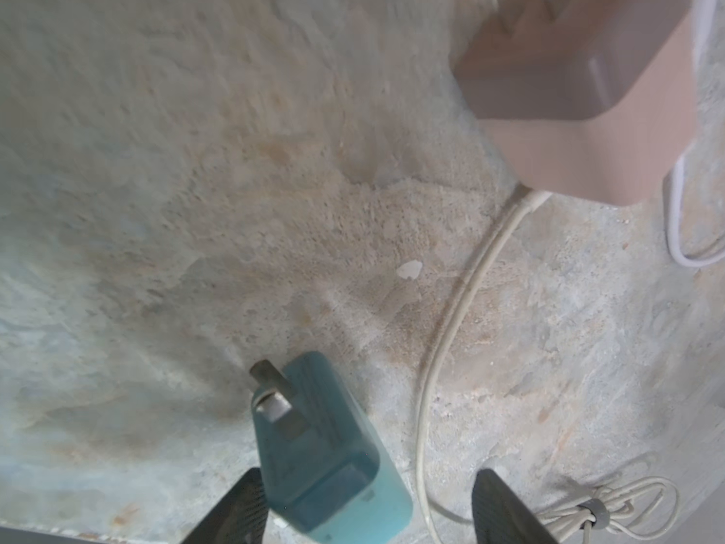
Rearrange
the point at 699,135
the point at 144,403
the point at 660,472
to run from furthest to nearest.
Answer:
the point at 660,472
the point at 699,135
the point at 144,403

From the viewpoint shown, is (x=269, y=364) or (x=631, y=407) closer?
(x=269, y=364)

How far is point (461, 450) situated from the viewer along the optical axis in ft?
0.510

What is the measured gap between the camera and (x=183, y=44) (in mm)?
68

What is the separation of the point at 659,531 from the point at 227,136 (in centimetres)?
57.6

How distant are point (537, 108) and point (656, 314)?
0.178m

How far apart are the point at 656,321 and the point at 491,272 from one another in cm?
14.4

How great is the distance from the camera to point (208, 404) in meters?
0.096

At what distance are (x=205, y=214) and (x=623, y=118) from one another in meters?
0.096

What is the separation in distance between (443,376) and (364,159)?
87 millimetres

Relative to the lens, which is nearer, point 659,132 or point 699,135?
point 659,132

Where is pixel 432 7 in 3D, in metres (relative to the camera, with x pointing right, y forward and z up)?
(0.017, 0.083, 0.060)

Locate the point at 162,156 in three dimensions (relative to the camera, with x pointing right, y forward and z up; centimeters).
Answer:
(-4.3, 7.3, 2.3)

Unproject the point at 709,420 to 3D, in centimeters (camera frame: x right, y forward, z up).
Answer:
(34.5, 30.4, -13.7)

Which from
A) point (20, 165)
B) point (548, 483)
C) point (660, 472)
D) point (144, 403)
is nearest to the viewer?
point (20, 165)

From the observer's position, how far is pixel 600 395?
7.61 inches

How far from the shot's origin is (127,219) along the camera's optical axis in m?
0.074

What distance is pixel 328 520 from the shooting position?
0.072m

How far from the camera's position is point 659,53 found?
6.8 cm

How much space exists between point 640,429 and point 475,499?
25.0 cm

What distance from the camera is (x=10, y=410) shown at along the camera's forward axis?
7.8 cm

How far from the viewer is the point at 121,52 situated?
0.215 ft
